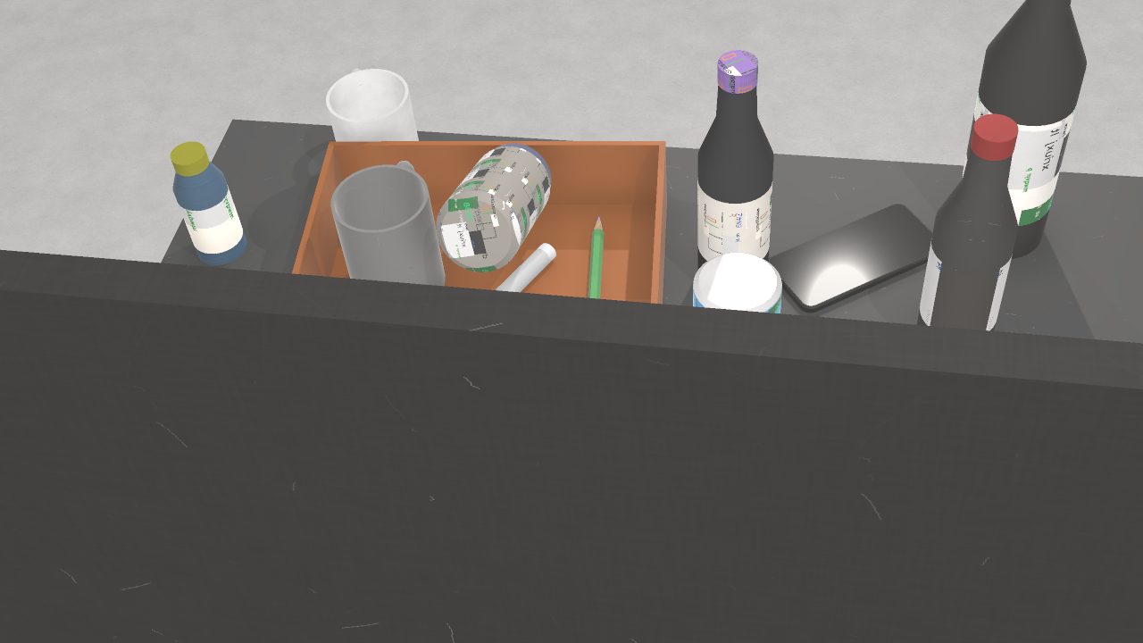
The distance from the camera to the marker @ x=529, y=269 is 1.21 m.
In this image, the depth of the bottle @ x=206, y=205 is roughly 1.21 m.
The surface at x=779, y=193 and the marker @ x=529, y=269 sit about 0.25 m from each other.
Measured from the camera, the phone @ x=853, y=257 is 1.21 m away.
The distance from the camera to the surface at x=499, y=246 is 1.12 m.
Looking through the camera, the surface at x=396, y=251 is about 1.15 m away.
